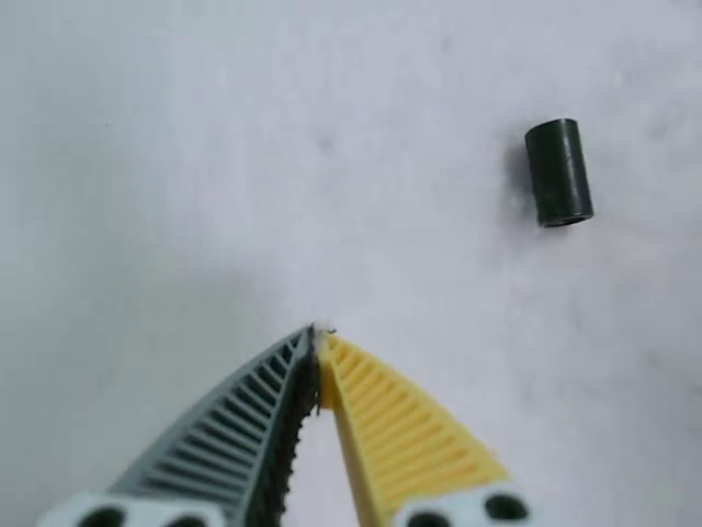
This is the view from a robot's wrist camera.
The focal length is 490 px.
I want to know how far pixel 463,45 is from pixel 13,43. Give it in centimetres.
roughly 18.5 centimetres
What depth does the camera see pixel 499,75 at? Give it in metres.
roughly 0.184 metres
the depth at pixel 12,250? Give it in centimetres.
roughly 19.5 centimetres
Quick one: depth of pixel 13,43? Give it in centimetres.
roughly 20.7 centimetres
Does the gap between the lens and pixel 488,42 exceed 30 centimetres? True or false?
false
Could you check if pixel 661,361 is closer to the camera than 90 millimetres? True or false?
false
